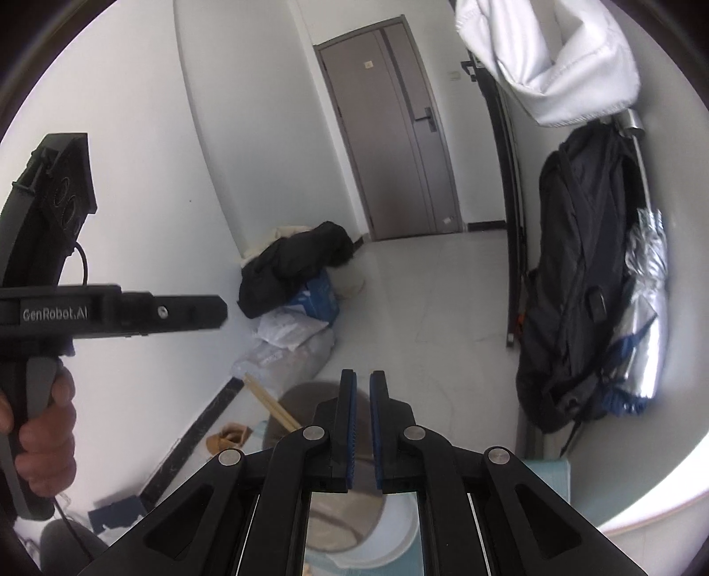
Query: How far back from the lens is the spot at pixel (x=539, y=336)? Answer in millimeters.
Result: 297 mm
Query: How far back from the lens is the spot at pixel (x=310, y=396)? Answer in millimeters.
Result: 201 mm
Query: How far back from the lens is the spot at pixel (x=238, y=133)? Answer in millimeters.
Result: 1137 mm
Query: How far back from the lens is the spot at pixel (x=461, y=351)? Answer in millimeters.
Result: 1018 mm
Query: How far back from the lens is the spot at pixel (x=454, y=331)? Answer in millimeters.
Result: 1139 mm
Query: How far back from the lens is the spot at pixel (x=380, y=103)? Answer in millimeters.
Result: 1782 mm
